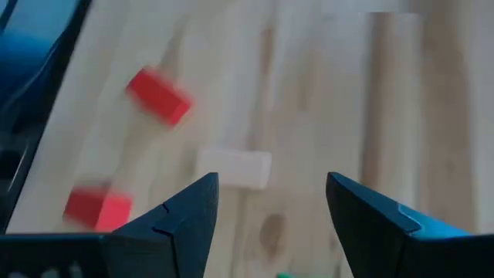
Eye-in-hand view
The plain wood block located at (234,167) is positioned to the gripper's left.
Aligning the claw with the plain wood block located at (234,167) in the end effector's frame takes 0.026 meters to the left and 0.040 meters down.
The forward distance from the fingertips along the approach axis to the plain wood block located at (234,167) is 0.092 meters.
